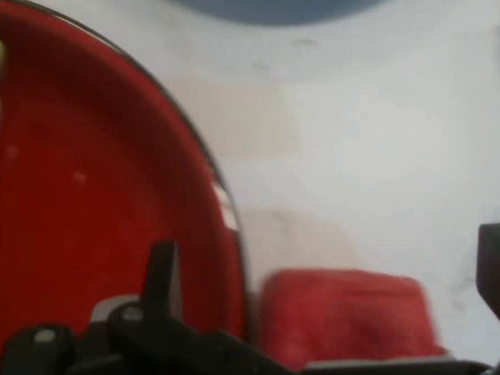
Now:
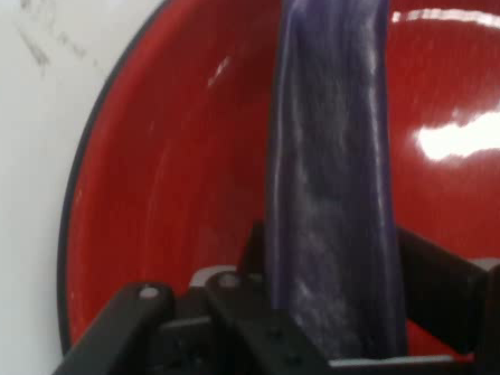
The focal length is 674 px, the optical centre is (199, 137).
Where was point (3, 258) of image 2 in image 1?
out of view
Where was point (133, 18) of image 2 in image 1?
out of view
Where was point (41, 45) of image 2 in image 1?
out of view
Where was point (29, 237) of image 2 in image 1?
out of view
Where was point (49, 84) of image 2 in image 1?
out of view
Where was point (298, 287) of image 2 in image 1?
out of view
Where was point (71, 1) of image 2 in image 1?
out of view
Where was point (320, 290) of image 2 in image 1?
out of view
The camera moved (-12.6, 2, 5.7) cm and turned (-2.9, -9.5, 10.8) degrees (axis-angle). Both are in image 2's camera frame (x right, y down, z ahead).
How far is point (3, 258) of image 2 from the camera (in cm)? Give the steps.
Same point in image 1: out of view, so can't triangulate
Depth by eye ≈ 24.1 cm
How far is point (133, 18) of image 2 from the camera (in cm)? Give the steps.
Same point in image 1: out of view, so can't triangulate
Depth by eye ≈ 25.5 cm
